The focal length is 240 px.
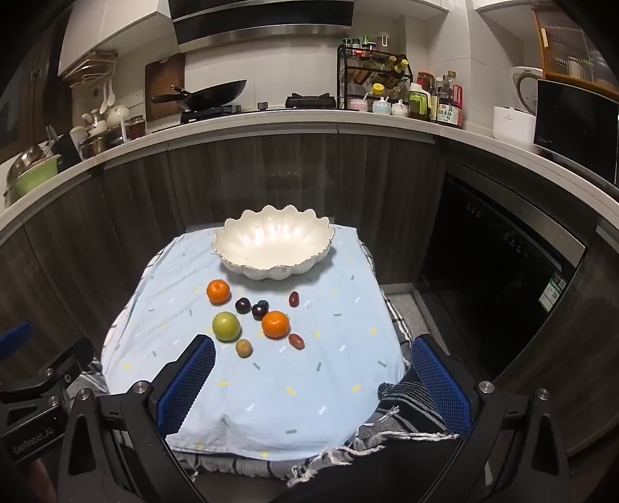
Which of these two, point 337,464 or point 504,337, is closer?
point 337,464

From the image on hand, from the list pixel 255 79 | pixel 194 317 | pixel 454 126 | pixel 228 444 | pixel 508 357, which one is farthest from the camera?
pixel 255 79

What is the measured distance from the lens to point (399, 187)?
79.2 cm

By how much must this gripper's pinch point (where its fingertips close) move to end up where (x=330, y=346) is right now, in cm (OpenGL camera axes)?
(2.7, -9.0, -23.7)

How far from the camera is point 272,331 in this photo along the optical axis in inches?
14.56

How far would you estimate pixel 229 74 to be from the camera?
0.894 m

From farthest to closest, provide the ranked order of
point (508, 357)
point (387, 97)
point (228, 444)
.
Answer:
1. point (387, 97)
2. point (508, 357)
3. point (228, 444)

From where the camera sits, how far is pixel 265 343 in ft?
1.218

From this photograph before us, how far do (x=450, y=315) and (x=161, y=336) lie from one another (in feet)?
2.894

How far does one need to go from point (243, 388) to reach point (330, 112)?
731 mm

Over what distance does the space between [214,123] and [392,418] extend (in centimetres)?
82.4

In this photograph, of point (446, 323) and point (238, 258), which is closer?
point (238, 258)

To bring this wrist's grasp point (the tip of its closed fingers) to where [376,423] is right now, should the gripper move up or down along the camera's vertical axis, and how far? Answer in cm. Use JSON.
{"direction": "down", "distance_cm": 13.6}

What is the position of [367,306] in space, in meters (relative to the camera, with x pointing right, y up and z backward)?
(0.101, -0.073, -0.432)

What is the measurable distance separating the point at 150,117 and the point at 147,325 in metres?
1.272

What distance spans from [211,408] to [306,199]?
702 millimetres

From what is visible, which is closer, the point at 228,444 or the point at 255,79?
the point at 228,444

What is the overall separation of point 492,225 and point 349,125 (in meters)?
0.526

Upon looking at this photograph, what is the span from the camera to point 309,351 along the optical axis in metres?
0.359

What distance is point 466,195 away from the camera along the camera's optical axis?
24.36 inches

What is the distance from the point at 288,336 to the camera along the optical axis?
1.234 feet

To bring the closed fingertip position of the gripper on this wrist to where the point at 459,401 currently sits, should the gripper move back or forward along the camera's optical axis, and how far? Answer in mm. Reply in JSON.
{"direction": "back", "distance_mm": 68}

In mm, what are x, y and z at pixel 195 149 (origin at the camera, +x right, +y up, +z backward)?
(-392, 393, -659)

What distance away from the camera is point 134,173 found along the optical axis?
2.182 feet

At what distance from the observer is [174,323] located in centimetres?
39.2

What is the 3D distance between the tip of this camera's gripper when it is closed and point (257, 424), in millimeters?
224

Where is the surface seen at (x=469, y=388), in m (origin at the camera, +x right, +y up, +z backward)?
(0.055, -0.043, -0.062)
